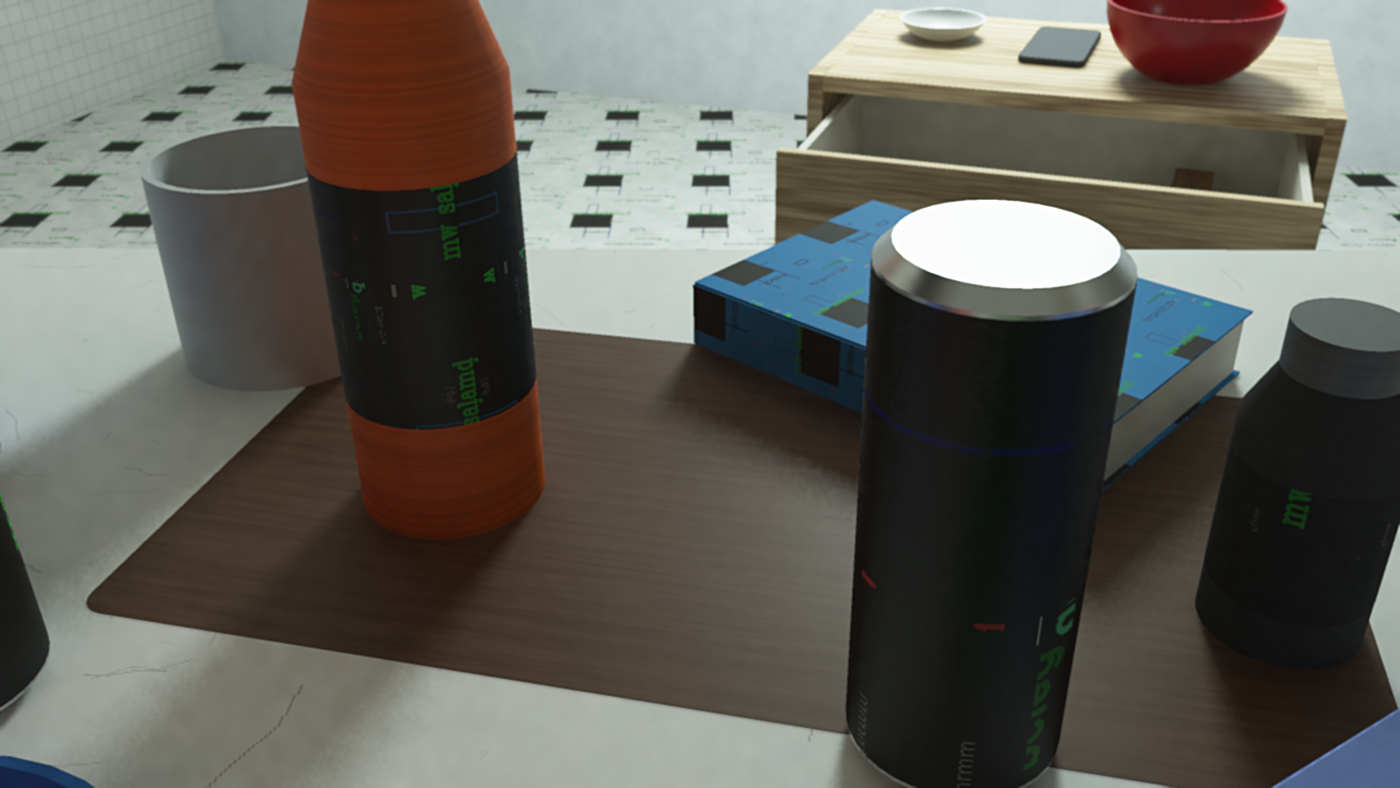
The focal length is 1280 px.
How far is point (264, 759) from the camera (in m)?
0.32
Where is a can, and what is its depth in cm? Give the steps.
Location: (980, 485)
Opposite edges: (858, 488), (1099, 502)
Span in the image = √((1099 − 858)² + (502 − 488)²) = 241 px
Real span ≈ 5.1 cm
Depth = focal length × real span / span in the image = 1280 × 5.1 / 241 = 27.1 cm
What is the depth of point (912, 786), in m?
0.30
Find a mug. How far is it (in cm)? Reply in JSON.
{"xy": [242, 258], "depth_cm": 45.8}
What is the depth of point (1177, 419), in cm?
45.6
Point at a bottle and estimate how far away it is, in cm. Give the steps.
Location: (1309, 492)
Opposite edges: (1273, 665), (1355, 300)
Span in the image = √((1355 − 1273)² + (665 − 300)²) = 374 px
Real span ≈ 9.9 cm
Depth = focal length × real span / span in the image = 1280 × 9.9 / 374 = 33.9 cm
